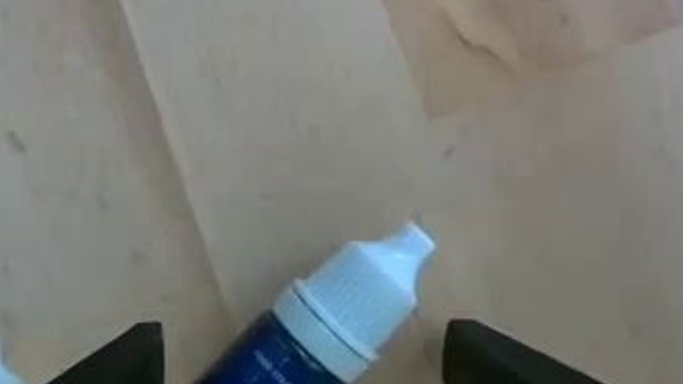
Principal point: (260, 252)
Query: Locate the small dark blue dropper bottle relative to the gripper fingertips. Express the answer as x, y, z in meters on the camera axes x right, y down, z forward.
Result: (-0.005, 0.000, -0.010)
